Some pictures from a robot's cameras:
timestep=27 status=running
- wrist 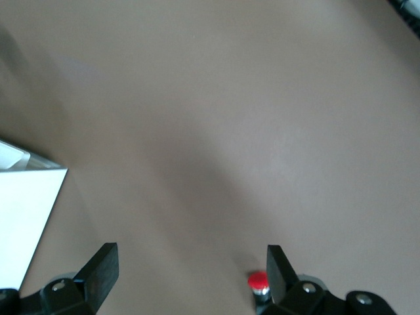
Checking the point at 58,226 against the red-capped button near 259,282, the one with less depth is the red-capped button near 259,282.
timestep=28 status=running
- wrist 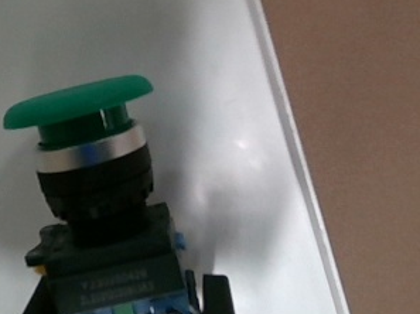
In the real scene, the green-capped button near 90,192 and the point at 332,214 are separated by 0.148 metres, point to point.
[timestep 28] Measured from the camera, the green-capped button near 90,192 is 0.138 metres away.
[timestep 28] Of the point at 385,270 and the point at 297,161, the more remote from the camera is the point at 385,270.
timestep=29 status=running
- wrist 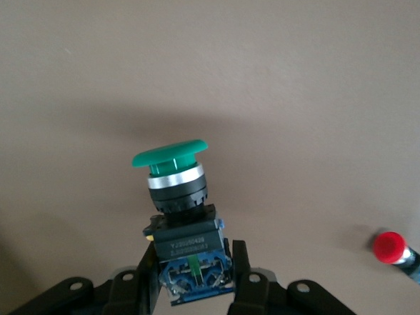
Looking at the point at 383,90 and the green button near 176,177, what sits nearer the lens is the green button near 176,177.
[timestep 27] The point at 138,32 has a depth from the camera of 0.452 metres.
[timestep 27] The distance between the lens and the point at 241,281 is 0.430 metres.
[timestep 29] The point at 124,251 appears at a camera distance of 0.346 metres.
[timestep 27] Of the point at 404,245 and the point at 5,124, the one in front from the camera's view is the point at 404,245.
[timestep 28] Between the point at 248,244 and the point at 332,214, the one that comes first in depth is the point at 248,244.
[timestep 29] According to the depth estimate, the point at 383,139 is 0.317 metres from the camera.
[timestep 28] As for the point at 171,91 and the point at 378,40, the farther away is the point at 378,40.
